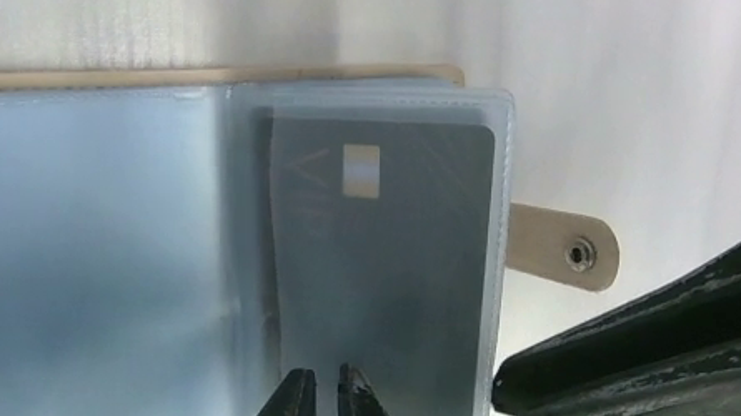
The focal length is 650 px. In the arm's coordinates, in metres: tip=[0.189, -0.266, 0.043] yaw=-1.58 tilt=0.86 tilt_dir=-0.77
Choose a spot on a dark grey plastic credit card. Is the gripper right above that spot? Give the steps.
Dark grey plastic credit card: at (383, 275)
Spot straight below the gripper: (282, 361)
Gap right in the image ≈ 0.011 m
Gap up in the image ≈ 0.026 m
Image right, in the arm's axes = (cos(yaw), sin(yaw)) = (cos(-1.58), sin(-1.58)) = (-0.009, -1.000)
Image up, in the arm's axes = (-sin(yaw), cos(yaw)) = (1.000, -0.009)
Move = gap right * image right + gap up * image up = 0.011 * (-0.009, -1.000) + 0.026 * (1.000, -0.009) = (0.026, -0.011) m
Target = tip + move = (0.189, -0.266) + (0.026, -0.011) = (0.215, -0.277) m
Length of the move = sqrt(0.026^2 + (-0.011)^2) = 0.028 m
Lined up (within 0.02 m)? 0.028 >= 0.02, so no
